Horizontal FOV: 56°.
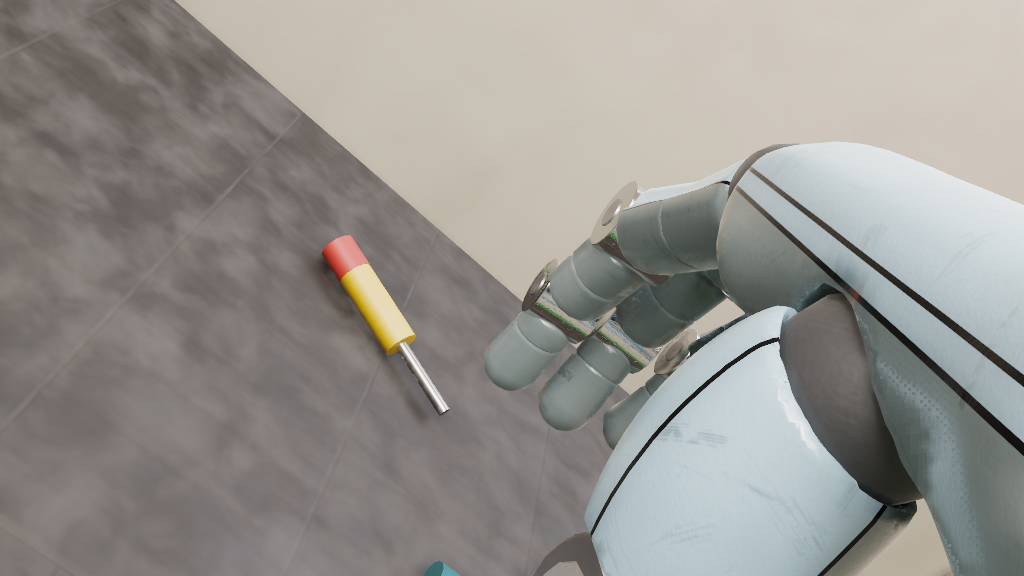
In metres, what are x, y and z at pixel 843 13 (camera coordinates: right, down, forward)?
(0.723, -0.598, 2.088)

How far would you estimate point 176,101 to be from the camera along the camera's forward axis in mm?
725

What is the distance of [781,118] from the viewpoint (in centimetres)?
222.0

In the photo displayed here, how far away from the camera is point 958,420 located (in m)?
0.079

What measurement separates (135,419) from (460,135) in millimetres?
1883

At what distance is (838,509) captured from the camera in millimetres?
101

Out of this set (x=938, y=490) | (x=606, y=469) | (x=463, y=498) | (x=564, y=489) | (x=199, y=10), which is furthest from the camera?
(x=199, y=10)

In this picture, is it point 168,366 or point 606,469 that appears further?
point 168,366

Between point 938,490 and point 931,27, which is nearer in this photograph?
point 938,490

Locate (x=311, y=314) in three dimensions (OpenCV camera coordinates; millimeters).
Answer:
(-142, 19, 678)

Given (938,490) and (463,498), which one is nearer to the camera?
(938,490)

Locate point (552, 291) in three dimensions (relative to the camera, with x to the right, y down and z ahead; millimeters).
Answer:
(10, 1, 228)

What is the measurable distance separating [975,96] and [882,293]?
2310 millimetres

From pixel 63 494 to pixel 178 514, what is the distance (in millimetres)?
60

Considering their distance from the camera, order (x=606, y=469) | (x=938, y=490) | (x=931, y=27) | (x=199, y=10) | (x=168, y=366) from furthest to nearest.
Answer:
1. (x=199, y=10)
2. (x=931, y=27)
3. (x=168, y=366)
4. (x=606, y=469)
5. (x=938, y=490)

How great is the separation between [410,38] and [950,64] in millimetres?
1214

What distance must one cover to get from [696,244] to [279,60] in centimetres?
228.4

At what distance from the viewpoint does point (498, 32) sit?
2.207 m

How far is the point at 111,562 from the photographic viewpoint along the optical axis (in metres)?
0.455

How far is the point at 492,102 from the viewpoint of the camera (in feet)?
7.519

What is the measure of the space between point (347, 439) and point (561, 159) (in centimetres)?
178.1

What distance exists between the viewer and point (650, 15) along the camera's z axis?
84.39 inches

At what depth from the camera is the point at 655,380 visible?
0.804 ft
